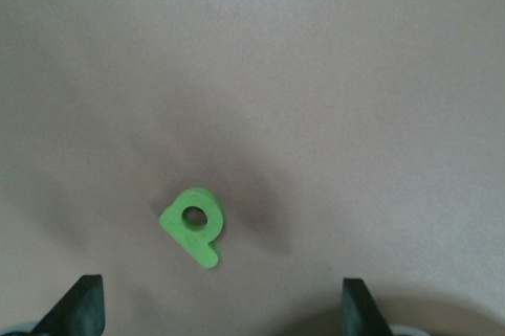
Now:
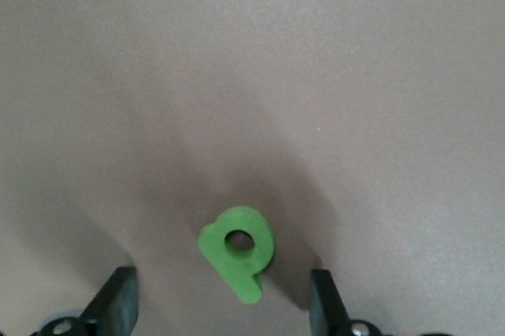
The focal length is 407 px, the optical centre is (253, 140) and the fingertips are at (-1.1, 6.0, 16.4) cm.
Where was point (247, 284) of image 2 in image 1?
[205, 251]
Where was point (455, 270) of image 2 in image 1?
[382, 225]
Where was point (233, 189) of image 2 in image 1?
[185, 174]
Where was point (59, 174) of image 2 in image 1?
[38, 178]
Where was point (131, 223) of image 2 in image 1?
[102, 211]
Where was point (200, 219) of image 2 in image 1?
[160, 201]
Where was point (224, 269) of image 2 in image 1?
[184, 240]
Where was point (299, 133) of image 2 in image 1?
[233, 121]
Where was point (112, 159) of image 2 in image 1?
[82, 161]
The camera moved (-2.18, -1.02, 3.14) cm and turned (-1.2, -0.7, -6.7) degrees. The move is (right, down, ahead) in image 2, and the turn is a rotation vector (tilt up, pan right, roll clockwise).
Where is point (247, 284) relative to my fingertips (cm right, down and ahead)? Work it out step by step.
In image 1: (205, 251)
Lens distortion: small
With the camera's turn undone = (205, 251) rotated by (1.2, 0.7, 6.7) degrees = (198, 236)
Shift in x = 198 - 247 = -49 px
Pixels from centre = 198 - 253 = -55 px
Depth = (focal length * move right - pixels from centre * move ahead) / shift = (407 * (-2.18) - (-55) * 3.14) / (-49) = (-887.26 - (-172.7)) / (-49) = -714.56 / (-49) = 14.6 cm
Right of the camera = (x - centre x) * depth / focal length = (247 - 253) * 14.6 / 407 = -0.2 cm
Down from the camera = (y - centre y) * depth / focal length = (284 - 140) * 14.6 / 407 = 5.2 cm
From the fingertips = (right, down, depth) - fingertips = (-0.2, 5.2, 14.6) - (-1.1, 6.0, 16.4) = (0.9, -0.8, -1.8) cm
Would closing now pinch that exact spot? yes
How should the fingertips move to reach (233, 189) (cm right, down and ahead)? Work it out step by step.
In image 1: (185, 174)
Lens distortion: small
With the camera's turn undone = (185, 174) rotated by (1.2, 0.7, 6.7) degrees = (187, 158)
Shift in x = 187 - 233 = -46 px
Pixels from centre = 187 - 253 = -66 px
Depth = (focal length * move right - pixels from centre * move ahead) / shift = (407 * (-2.18) - (-66) * 3.14) / (-46) = (-887.26 - (-207.24)) / (-46) = -680.02 / (-46) = 14.8 cm
Right of the camera = (x - centre x) * depth / focal length = (233 - 253) * 14.8 / 407 = -0.7 cm
Down from the camera = (y - centre y) * depth / focal length = (189 - 140) * 14.8 / 407 = 1.8 cm
From the fingertips = (right, down, depth) - fingertips = (-0.7, 1.8, 14.8) - (-1.1, 6.0, 16.4) = (0.4, -4.2, -1.6) cm
Would closing now pinch that exact spot? no
